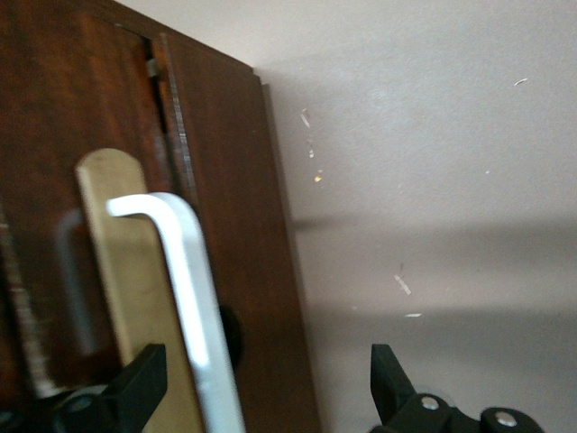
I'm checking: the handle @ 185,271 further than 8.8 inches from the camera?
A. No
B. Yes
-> A
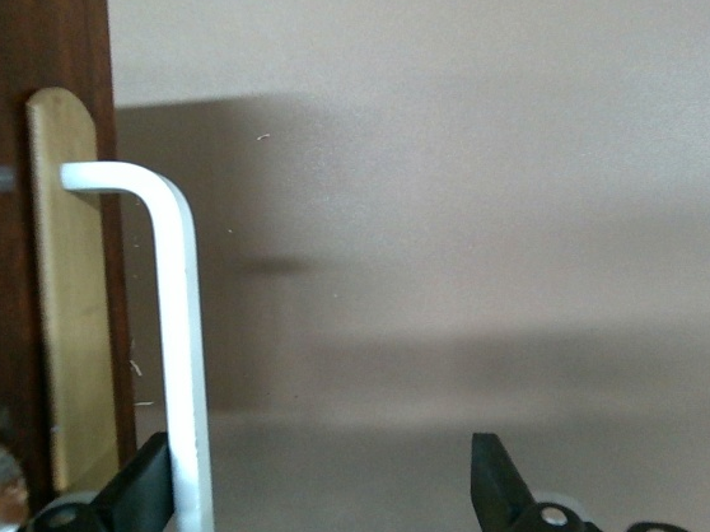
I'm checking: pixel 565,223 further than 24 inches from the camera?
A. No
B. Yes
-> A
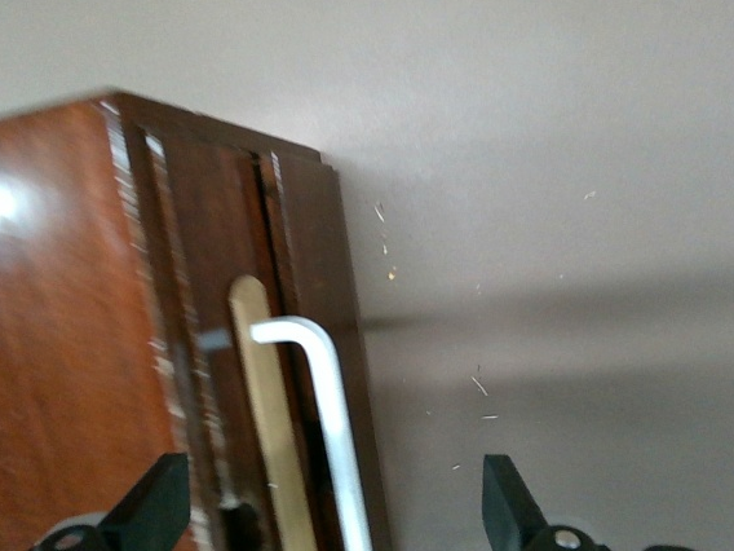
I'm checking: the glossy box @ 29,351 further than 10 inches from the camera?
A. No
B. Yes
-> A
